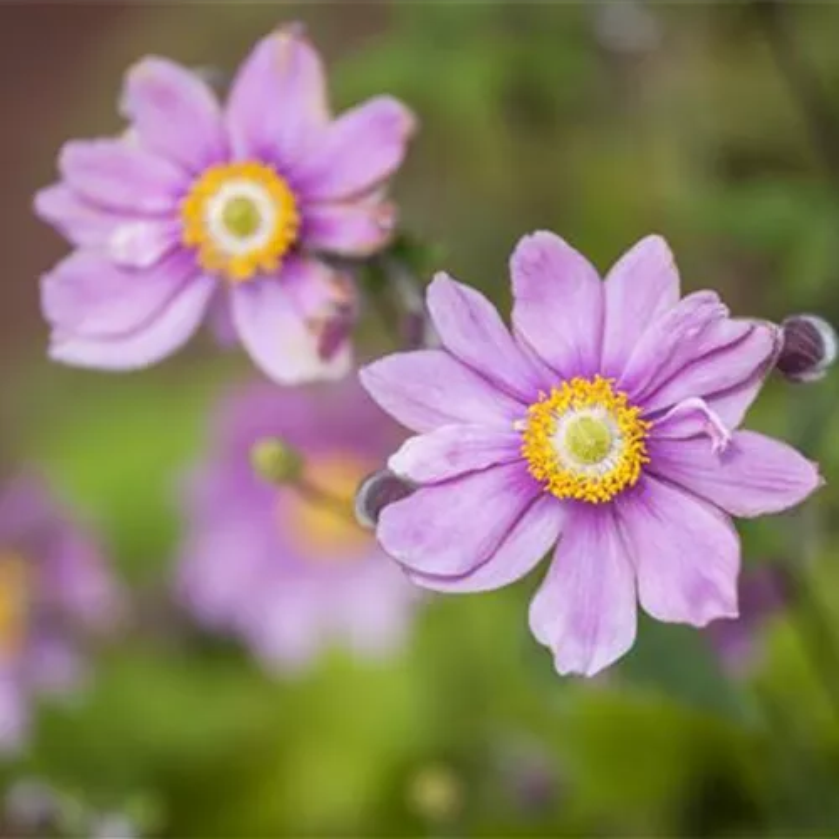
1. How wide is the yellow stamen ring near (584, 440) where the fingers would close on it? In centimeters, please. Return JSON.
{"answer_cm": 1.8}
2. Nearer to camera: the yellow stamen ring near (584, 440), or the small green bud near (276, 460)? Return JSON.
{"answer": "yellow stamen ring"}
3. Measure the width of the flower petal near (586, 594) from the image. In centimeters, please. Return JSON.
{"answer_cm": 1.4}
